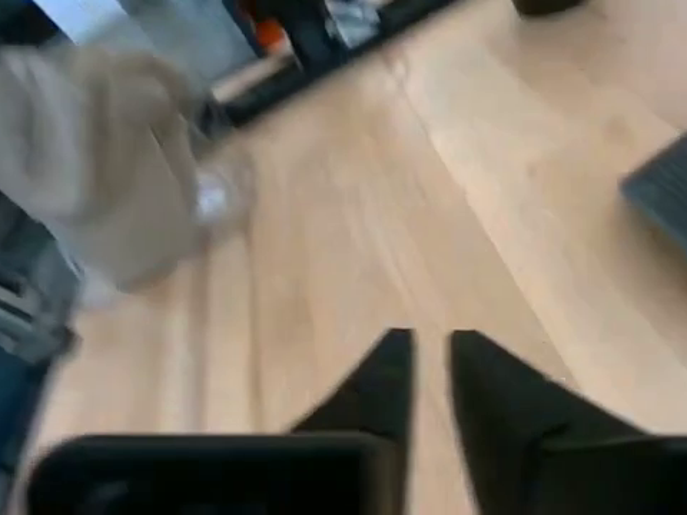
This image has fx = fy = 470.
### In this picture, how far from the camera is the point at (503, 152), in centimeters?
It's 35.4cm away.

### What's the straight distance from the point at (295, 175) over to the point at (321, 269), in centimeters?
It comes to 14.6cm.

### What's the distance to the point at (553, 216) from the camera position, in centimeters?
Roughly 29.5cm.

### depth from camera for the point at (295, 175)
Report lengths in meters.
I'd estimate 0.481m.

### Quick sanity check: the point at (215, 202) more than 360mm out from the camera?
Yes.

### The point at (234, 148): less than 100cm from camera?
Yes.

